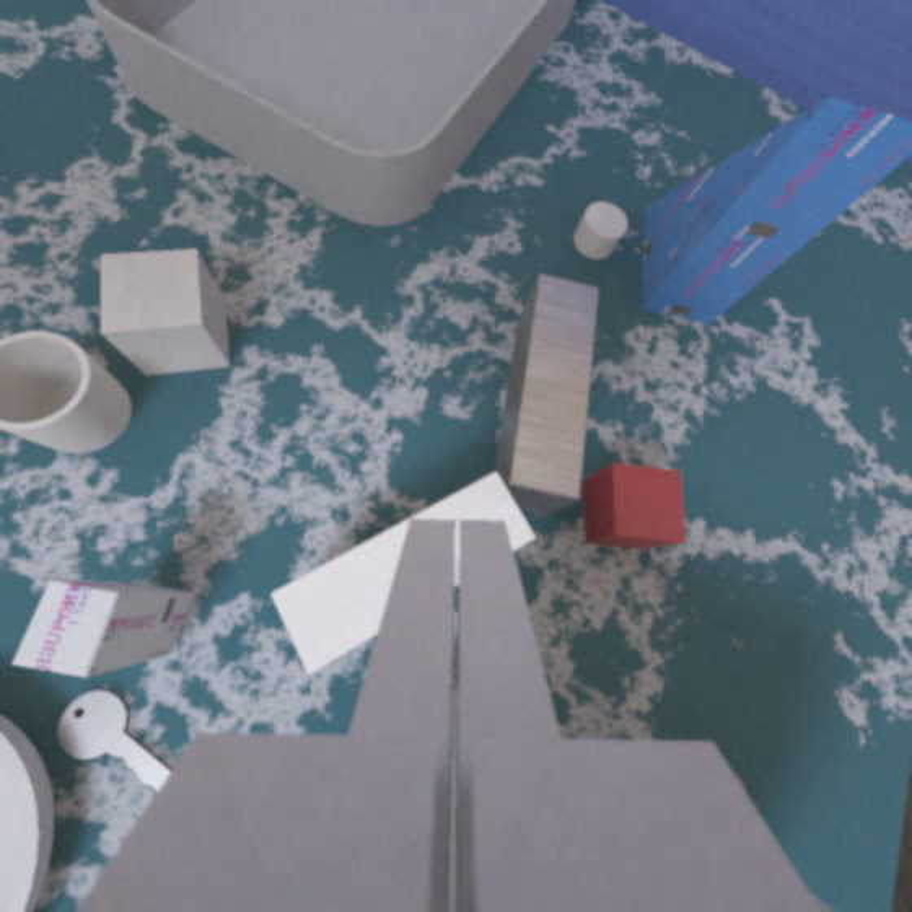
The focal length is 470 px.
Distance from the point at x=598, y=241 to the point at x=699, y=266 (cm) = 6.3
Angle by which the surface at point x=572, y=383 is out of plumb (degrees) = 90
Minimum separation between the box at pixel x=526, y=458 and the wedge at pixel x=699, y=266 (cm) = 5.5
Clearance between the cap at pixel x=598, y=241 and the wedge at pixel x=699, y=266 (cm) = 2.1
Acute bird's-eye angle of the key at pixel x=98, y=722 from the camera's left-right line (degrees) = 27
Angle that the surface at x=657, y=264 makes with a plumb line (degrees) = 0
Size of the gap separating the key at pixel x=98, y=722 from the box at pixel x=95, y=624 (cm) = 1.8
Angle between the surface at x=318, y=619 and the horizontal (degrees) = 0
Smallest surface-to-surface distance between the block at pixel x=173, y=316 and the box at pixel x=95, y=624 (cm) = 10.5
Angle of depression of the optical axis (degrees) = 71
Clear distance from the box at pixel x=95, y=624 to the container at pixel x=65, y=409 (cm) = 6.8
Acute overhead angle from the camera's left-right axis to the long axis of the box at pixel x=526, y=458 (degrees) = 80
